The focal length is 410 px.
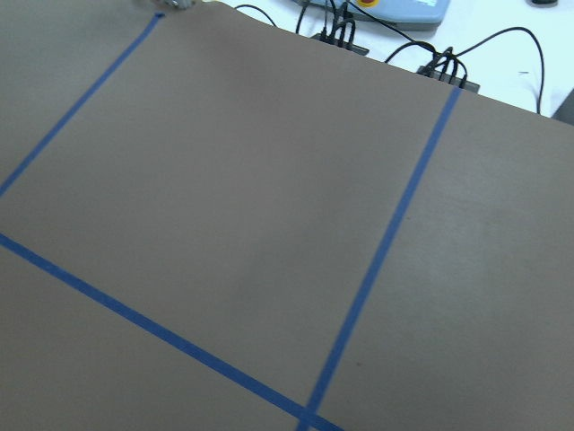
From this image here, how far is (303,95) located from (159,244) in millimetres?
242

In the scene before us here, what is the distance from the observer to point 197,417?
344 mm

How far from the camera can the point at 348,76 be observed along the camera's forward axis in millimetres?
511

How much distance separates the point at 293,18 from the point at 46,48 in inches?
15.02

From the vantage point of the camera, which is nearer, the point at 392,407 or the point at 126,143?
the point at 392,407

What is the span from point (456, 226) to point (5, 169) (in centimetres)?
49.3

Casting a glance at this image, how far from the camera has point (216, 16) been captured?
569 millimetres

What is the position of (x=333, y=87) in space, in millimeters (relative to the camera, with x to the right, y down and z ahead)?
(55, -154, 503)

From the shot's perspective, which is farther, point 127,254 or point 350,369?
point 127,254

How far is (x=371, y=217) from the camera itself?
0.422 meters

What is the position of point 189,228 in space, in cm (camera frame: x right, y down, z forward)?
(-10.1, 1.5, 42.4)

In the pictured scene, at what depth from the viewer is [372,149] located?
0.460 metres

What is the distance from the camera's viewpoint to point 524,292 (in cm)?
38.2

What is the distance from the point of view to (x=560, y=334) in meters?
0.364

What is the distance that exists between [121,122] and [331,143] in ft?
0.815

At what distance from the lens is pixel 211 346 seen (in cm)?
37.0

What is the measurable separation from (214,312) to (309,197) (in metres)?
0.151

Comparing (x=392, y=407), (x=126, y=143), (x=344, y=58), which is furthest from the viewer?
(x=344, y=58)

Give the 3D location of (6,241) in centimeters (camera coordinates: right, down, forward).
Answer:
(-28.9, 2.8, 42.5)

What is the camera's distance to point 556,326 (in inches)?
14.45

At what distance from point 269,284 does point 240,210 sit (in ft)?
0.281

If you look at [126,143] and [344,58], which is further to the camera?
[344,58]

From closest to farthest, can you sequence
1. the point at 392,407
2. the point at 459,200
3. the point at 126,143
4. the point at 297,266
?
the point at 392,407
the point at 297,266
the point at 459,200
the point at 126,143
